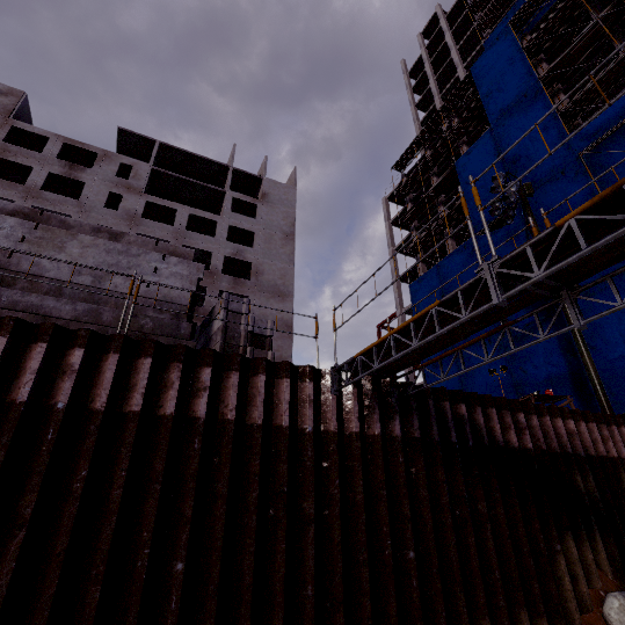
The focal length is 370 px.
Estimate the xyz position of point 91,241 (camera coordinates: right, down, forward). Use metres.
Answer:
(-4.44, -1.43, 7.41)

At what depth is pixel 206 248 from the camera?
118 ft

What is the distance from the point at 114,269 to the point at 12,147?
35663mm

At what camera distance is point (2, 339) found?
546 cm

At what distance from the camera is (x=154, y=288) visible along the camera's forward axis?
24.7 feet

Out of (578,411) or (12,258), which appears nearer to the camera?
(12,258)

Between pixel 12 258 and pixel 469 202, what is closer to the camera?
pixel 12 258

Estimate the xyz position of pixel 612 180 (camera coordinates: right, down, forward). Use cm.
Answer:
(1656, -731, 2030)

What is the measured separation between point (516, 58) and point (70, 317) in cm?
3503

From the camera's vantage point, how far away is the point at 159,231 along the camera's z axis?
34519mm

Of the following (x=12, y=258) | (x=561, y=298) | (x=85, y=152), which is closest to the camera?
(x=561, y=298)

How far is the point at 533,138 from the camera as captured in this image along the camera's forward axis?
2502 cm

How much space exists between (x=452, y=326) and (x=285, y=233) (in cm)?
3790

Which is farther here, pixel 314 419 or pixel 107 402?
pixel 314 419

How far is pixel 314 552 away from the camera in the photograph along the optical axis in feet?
19.9

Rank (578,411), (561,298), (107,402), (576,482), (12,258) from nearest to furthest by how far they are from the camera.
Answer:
(561,298), (107,402), (12,258), (576,482), (578,411)

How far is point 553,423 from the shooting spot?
1017 cm

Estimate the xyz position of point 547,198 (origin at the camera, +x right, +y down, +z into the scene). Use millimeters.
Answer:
(14810, -7178, 23195)

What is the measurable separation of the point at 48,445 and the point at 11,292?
2.91 meters

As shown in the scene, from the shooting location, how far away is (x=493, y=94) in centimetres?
2938

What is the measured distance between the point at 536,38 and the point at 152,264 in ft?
111

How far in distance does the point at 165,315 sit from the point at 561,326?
21.7m

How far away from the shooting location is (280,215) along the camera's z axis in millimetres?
42168
